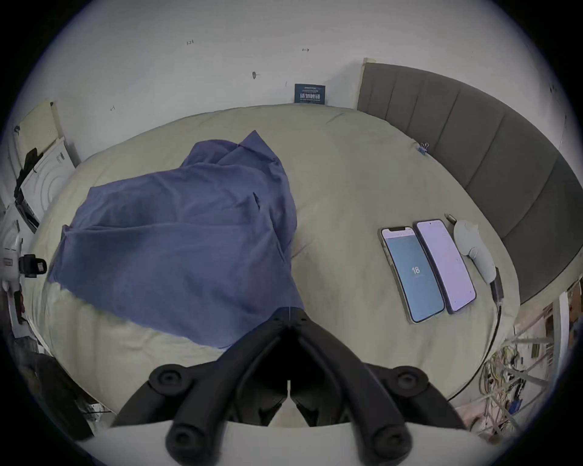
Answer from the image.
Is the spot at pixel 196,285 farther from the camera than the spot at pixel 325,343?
Yes
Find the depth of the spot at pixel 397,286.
About 18.6 cm
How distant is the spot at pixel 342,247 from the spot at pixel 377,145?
About 34.8 cm
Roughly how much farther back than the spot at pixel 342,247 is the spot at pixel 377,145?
About 17.2 cm
